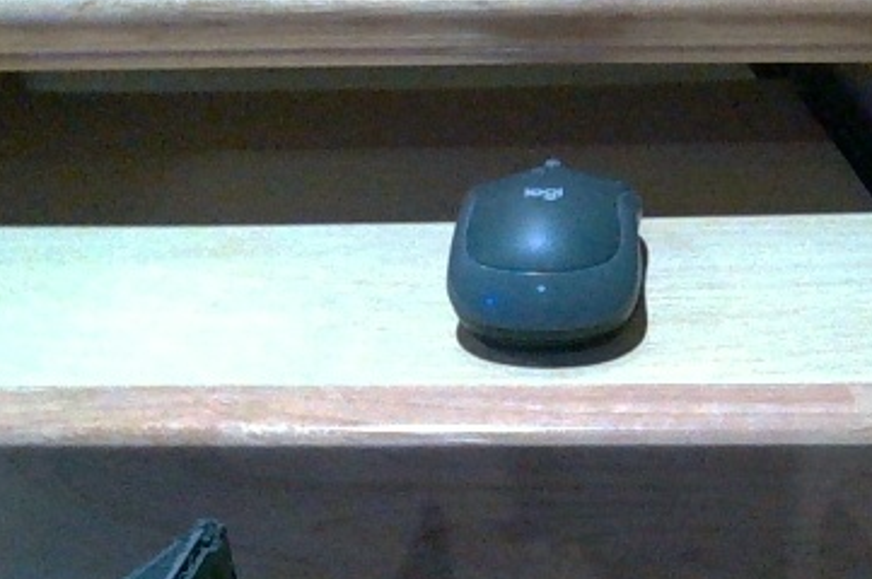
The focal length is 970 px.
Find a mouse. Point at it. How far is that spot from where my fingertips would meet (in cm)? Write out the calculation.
Where the fingertips would meet: pixel (612, 560), depth ≈ 10.0 cm
Mouse: pixel (544, 273), depth ≈ 25.7 cm
Ahead = object depth − fingertip depth = 25.7 − 10.0 = 15.7 cm
Right of the fingertips ≈ -0.6 cm
Down from the fingertips ≈ -4.1 cm
Total distance = √(ahead² + right² + down²) = √(15.7² + (-0.6)² + (-4.1)²) = 16.2 cm
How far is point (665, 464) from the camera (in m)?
0.21
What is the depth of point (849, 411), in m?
0.21
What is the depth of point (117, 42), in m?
0.32
